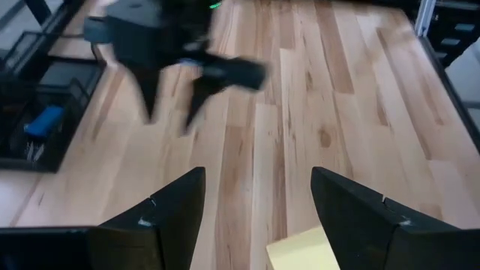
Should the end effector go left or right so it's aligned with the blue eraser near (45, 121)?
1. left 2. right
1

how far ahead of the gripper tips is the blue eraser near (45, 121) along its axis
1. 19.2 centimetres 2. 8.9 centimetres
1

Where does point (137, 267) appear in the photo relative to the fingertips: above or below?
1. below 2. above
1

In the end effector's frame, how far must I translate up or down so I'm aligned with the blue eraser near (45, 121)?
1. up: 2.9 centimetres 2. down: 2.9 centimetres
2

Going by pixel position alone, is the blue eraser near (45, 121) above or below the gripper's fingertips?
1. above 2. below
1

